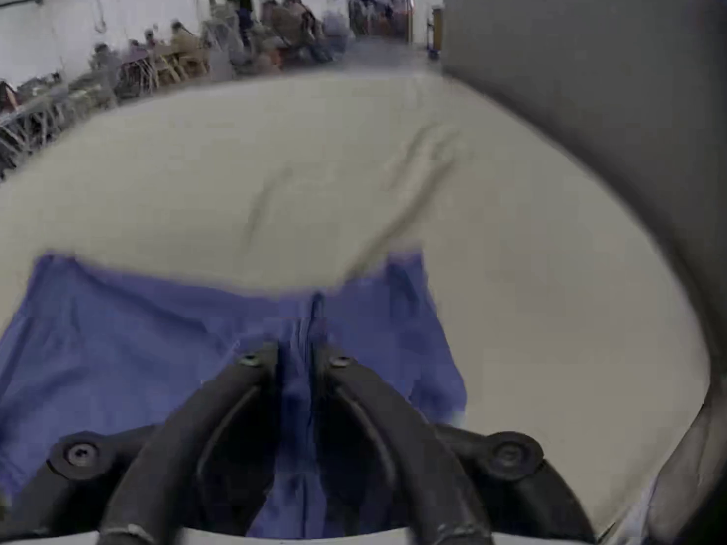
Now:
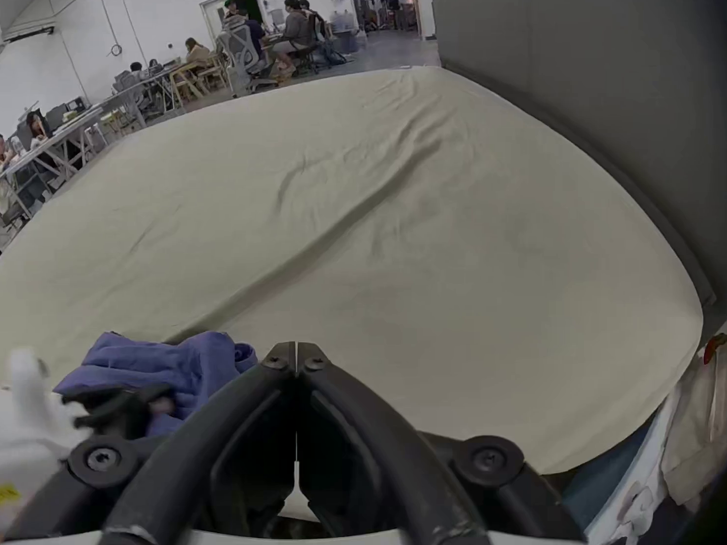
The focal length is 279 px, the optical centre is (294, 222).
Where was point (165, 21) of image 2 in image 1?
[154, 2]
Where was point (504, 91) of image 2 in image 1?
[514, 111]
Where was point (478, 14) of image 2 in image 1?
[495, 26]
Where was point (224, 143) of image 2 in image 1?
[193, 135]
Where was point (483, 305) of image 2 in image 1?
[523, 396]
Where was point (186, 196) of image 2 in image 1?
[138, 198]
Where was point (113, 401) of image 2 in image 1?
moved
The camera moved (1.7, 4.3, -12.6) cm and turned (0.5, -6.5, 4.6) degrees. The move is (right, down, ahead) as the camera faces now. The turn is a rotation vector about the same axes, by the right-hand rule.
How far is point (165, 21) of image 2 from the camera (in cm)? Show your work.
In image 1: (154, 2)
Lens distortion: too large to triangulate
Depth by eye ≈ 534.7 cm
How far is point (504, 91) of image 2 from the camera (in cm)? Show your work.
In image 1: (514, 111)
Lens distortion: too large to triangulate
Depth by eye ≈ 67.4 cm
